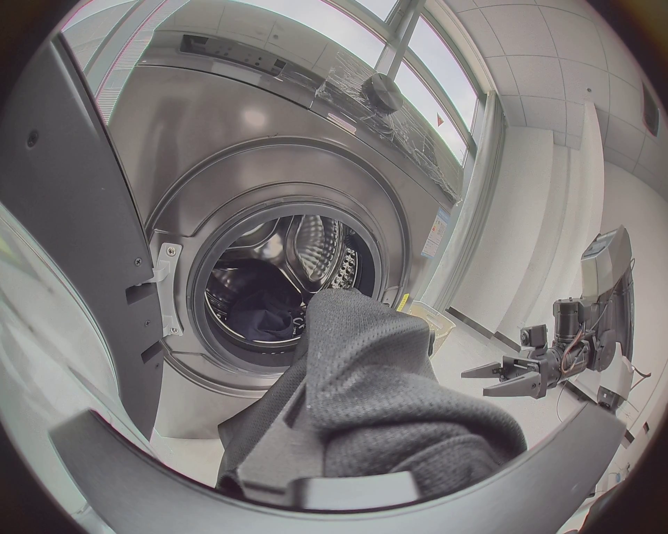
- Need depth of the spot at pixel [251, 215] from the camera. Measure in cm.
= 18.6
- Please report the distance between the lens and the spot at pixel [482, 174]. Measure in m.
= 1.403
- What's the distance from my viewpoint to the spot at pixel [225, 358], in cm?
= 24.2
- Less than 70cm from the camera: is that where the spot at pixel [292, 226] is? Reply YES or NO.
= YES
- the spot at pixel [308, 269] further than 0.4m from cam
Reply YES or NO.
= YES
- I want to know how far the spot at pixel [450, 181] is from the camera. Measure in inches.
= 12.1
